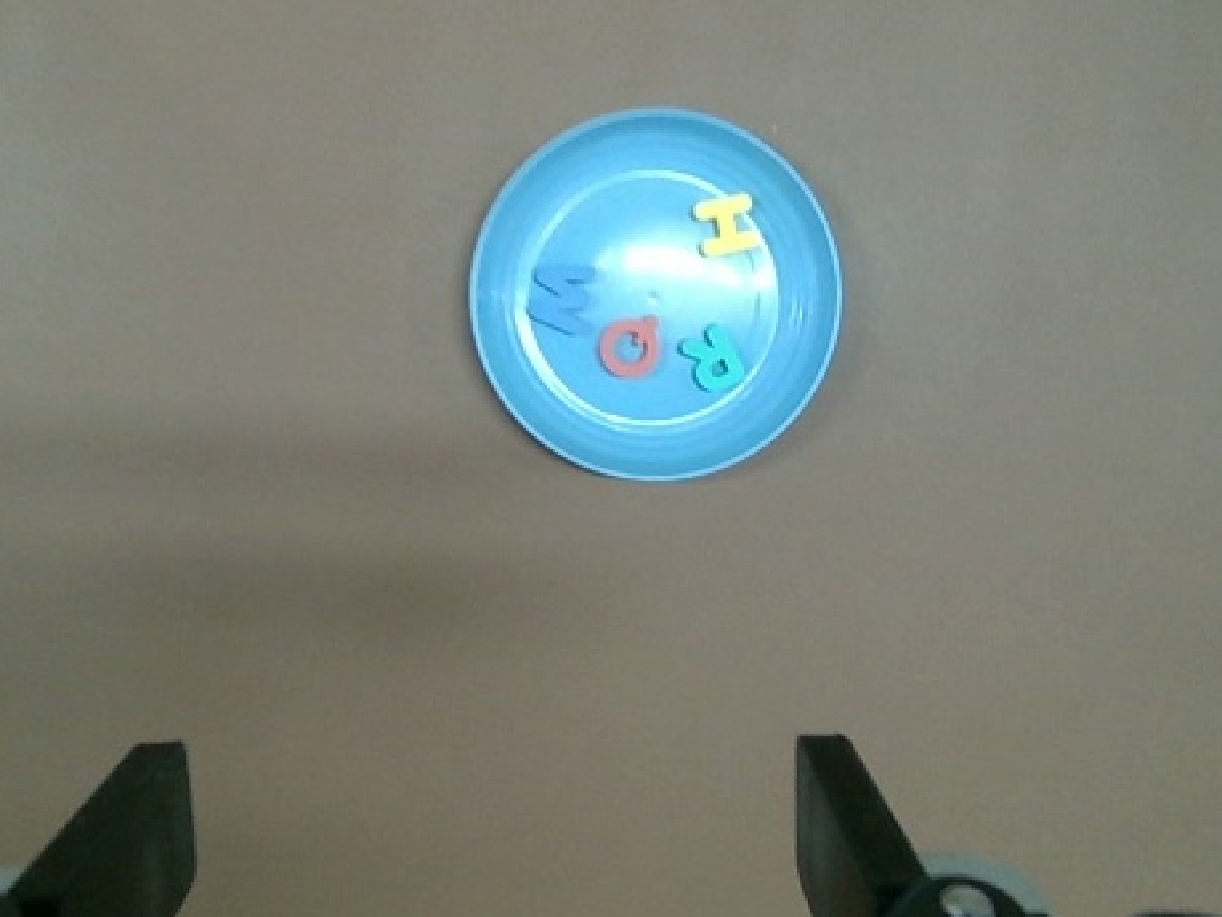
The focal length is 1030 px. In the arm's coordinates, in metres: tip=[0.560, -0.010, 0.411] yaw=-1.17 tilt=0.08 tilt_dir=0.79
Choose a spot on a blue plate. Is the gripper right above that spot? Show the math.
Blue plate: pixel (654, 277)
Going straight down, the gripper lands at: (560, 456)
Error right in the picture ≈ 0.053 m
Error up in the picture ≈ 0.098 m
Picture right, in the arm's axes = (cos(yaw), sin(yaw)) = (cos(-1.17), sin(-1.17)) = (0.390, -0.921)
Picture up, in the arm's axes = (-sin(yaw), cos(yaw)) = (0.921, 0.390)
Move = error right × picture right + error up × picture up = 0.053 × (0.390, -0.921) + 0.098 × (0.921, 0.390) = (0.111, -0.011) m
Target = tip + move = (0.560, -0.010) + (0.111, -0.011) = (0.671, -0.021) m
Distance to move = √(0.111² + (-0.011)²) = 0.112 m
Lined up (within 0.02 m)? 0.112 ≥ 0.02, so no
